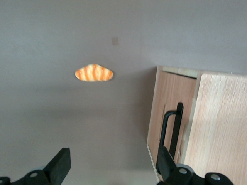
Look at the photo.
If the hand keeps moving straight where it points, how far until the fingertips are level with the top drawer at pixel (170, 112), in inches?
6.8in.

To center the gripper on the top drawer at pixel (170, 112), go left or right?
Right.

